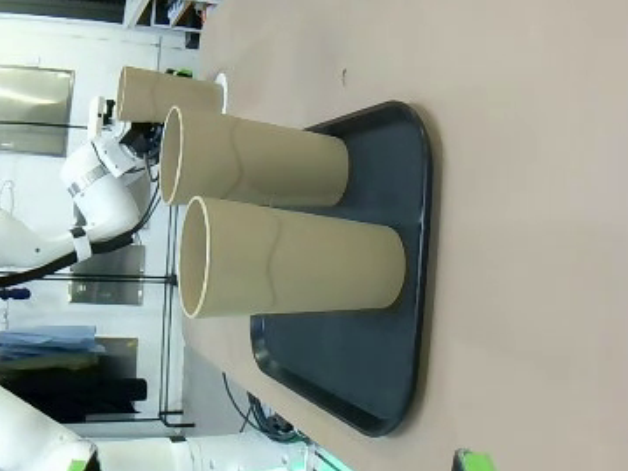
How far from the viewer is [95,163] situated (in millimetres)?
1064

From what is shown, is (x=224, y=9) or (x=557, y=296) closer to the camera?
(x=557, y=296)

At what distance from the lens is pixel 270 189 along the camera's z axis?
551mm

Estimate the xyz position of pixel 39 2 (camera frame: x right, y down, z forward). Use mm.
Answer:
(-1912, -1697, 4033)

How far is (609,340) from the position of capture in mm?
304

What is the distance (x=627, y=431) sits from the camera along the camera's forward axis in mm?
285

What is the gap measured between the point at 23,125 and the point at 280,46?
147.24 inches

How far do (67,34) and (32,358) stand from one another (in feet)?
7.323

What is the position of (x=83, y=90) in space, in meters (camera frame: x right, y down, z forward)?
(-1.561, -1.018, 4.087)

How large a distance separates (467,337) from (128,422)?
3984 millimetres

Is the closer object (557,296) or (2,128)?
(557,296)

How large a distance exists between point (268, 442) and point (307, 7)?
2.153 feet

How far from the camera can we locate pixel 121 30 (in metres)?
4.210

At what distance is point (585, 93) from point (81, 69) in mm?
4284

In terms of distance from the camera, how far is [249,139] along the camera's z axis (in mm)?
529

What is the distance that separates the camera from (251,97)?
0.838 m

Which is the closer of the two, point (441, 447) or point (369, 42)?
point (441, 447)

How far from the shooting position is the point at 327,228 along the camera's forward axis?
462 millimetres

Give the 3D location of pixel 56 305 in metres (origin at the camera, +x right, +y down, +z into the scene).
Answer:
(-1.654, 0.435, 3.846)

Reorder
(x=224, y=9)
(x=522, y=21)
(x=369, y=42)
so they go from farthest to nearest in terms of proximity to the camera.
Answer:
(x=224, y=9) → (x=369, y=42) → (x=522, y=21)

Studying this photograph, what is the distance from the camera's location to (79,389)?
149.00 inches

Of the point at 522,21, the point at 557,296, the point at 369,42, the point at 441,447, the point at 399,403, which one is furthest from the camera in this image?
the point at 369,42

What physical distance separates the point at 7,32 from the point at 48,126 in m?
0.771
